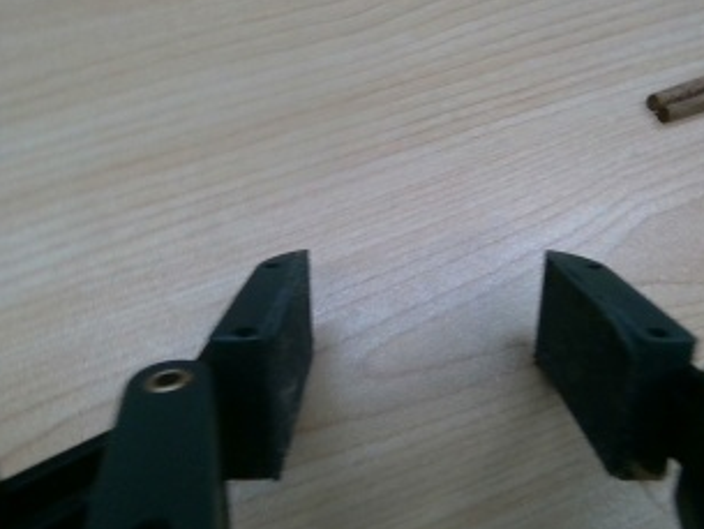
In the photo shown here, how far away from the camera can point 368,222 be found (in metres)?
0.14

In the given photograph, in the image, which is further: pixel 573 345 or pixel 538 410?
pixel 538 410

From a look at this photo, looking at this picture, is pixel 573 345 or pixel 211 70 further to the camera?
pixel 211 70

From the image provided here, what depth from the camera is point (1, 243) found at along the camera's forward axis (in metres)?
0.14

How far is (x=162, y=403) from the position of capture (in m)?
0.06

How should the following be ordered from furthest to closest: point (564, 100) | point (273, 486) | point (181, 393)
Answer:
point (564, 100) > point (273, 486) > point (181, 393)

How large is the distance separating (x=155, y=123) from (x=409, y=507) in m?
0.13

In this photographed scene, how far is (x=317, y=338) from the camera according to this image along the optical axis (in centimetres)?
12.5

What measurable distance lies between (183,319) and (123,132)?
0.07m

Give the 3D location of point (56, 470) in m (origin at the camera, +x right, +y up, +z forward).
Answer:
(-0.038, -0.026, 0.066)

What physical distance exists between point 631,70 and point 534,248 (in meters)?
0.07

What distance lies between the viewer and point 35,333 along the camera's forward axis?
5.18 inches

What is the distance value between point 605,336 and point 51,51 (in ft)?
0.64

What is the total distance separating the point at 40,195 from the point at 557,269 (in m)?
0.14

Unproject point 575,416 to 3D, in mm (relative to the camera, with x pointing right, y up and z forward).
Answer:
(39, -26, 84)

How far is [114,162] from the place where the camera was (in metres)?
0.15

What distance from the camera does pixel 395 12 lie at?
0.565ft

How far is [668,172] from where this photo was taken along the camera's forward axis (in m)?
0.14

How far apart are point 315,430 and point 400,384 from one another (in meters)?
0.02

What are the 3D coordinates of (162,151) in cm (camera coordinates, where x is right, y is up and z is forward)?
(-5.7, 3.4, 15.3)

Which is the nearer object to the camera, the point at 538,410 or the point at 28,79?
the point at 538,410

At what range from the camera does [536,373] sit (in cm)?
11.8

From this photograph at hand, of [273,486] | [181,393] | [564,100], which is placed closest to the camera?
[181,393]
